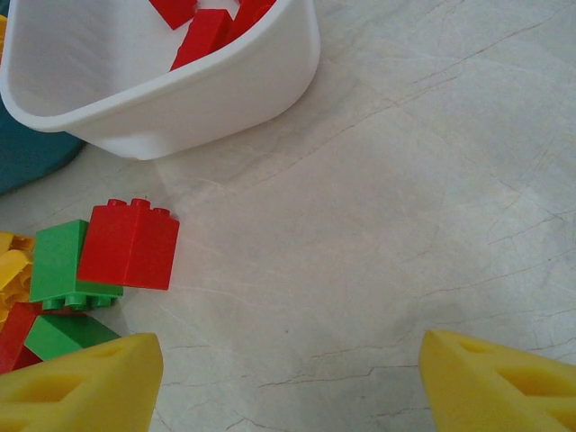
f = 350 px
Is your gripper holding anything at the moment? No, my gripper is open and there is nothing between its fingers.
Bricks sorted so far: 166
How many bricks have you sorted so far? I have sorted 166 bricks so far.
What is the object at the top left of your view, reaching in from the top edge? It is a white plastic tub with some red bricks inside.
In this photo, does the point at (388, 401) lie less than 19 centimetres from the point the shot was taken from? Yes.
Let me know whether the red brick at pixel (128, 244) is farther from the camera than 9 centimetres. Yes.
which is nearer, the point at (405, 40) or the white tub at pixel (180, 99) Checking the point at (405, 40) against the white tub at pixel (180, 99), the one with less depth is the white tub at pixel (180, 99).
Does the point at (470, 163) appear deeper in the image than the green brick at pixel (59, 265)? No.
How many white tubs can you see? Just one.
